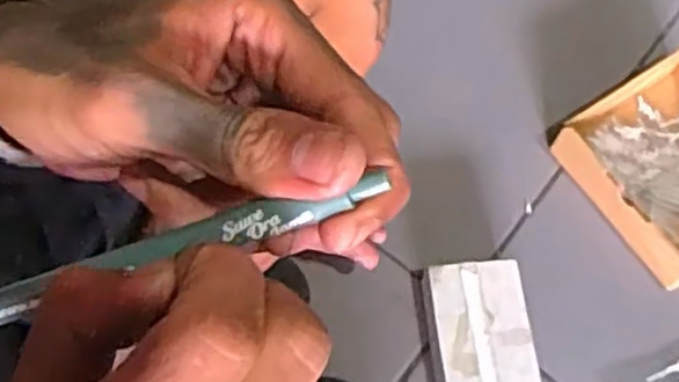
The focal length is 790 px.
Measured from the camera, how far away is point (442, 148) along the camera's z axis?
0.665 m

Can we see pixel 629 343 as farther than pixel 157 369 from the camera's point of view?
Yes

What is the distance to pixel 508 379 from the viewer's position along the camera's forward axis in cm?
59.3

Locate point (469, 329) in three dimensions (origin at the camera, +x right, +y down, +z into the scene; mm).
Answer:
(98, 104, 604)

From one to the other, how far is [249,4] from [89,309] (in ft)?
0.304

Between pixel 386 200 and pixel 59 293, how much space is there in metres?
0.086

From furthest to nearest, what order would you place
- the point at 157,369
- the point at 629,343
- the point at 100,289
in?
1. the point at 629,343
2. the point at 100,289
3. the point at 157,369

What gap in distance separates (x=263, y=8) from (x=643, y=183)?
0.551 metres

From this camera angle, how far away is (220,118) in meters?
0.199

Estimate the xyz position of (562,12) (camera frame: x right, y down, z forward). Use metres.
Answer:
(0.204, -0.165, 0.723)

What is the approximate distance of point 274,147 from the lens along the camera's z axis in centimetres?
19.8

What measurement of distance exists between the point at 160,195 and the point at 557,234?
505mm

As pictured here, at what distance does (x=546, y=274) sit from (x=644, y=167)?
0.438 ft

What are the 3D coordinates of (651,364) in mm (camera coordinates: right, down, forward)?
(249, 138, 643)

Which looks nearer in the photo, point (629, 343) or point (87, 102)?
point (87, 102)

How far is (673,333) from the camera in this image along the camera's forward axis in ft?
2.140

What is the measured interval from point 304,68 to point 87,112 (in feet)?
0.193

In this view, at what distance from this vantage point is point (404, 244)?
0.655 m

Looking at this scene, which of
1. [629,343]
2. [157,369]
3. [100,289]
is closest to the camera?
[157,369]

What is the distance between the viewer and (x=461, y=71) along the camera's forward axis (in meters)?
0.689

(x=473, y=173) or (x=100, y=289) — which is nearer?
(x=100, y=289)

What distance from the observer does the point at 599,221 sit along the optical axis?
688mm

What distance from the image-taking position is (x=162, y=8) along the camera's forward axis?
213 millimetres
